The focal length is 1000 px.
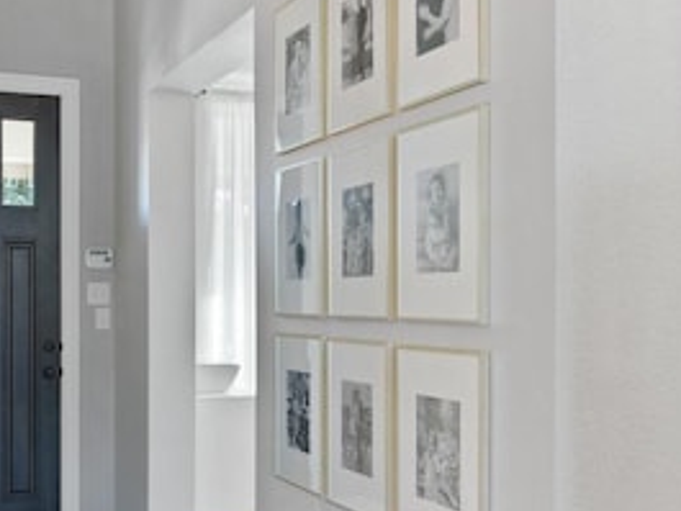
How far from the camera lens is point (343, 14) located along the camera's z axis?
253 cm

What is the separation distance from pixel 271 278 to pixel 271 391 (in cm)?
34

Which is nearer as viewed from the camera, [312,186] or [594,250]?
[594,250]

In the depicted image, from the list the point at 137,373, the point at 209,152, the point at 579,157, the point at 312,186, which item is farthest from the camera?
the point at 209,152

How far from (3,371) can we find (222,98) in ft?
6.74

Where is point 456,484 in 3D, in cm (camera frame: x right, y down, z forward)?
(23, 47, 204)

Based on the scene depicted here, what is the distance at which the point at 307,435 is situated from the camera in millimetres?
2726

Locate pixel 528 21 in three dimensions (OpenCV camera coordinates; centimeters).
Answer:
(34, -42, 186)

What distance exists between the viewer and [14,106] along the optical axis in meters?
4.80

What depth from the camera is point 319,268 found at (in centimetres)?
267

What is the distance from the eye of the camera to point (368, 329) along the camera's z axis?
245 cm

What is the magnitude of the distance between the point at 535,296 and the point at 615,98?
38 cm

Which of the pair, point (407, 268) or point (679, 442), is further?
point (407, 268)

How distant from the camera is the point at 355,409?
2.48m

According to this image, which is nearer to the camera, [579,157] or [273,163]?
[579,157]

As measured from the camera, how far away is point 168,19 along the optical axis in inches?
162

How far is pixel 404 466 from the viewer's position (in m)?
2.24

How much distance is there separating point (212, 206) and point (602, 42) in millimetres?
4143

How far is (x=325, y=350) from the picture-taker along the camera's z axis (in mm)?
2648

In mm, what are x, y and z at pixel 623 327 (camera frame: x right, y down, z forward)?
(506, 131, 1837)

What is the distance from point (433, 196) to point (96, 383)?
3190 millimetres

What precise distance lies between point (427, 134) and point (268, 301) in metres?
1.06

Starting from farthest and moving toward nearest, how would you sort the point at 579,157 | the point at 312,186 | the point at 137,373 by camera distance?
the point at 137,373, the point at 312,186, the point at 579,157
